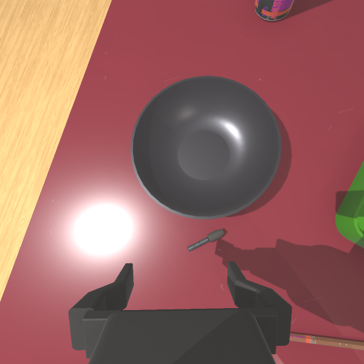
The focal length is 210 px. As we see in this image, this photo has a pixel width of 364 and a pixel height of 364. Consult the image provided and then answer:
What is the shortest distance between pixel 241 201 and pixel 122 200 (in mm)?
161

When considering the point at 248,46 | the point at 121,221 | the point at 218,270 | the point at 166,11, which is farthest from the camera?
the point at 166,11

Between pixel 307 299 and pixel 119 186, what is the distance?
27.7cm

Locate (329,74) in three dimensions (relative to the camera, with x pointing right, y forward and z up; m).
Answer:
(0.206, 0.294, 0.149)

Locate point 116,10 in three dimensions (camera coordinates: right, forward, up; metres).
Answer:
(-0.109, 0.352, 0.287)

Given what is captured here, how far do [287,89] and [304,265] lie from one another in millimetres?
236

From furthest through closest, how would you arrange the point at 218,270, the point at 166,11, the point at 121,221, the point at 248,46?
the point at 166,11 > the point at 248,46 > the point at 121,221 > the point at 218,270

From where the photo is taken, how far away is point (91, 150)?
313 mm

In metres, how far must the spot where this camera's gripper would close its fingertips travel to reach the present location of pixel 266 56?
0.321

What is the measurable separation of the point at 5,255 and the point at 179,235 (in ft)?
3.950

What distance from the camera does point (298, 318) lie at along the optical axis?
0.248 meters

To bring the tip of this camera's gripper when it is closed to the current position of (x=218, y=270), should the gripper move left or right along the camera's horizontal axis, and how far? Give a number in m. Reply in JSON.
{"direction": "right", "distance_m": 0.047}

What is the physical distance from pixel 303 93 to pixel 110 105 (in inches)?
11.04

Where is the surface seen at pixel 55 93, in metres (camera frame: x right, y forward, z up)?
(-0.708, 1.180, 0.493)

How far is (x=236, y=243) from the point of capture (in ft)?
0.884

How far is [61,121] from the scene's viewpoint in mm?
1146

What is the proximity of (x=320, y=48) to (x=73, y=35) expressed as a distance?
1418mm

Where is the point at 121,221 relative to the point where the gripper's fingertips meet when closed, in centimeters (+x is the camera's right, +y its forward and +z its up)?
(-8.3, 13.6, 1.3)

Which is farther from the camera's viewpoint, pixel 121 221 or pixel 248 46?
pixel 248 46

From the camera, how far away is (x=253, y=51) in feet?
1.026

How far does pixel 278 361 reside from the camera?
24.3cm

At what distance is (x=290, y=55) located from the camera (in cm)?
30.5

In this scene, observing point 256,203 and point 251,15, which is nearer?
point 256,203

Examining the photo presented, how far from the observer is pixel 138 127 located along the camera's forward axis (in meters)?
0.263

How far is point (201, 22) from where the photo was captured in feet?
1.085

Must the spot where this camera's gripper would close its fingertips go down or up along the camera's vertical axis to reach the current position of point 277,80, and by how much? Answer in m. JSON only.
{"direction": "up", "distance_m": 0.212}
